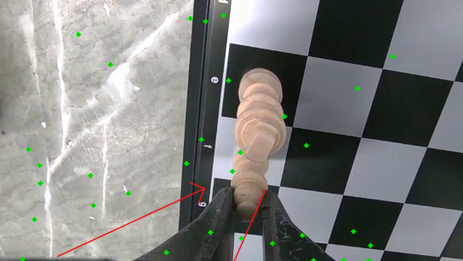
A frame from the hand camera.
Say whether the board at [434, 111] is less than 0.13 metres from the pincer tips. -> yes
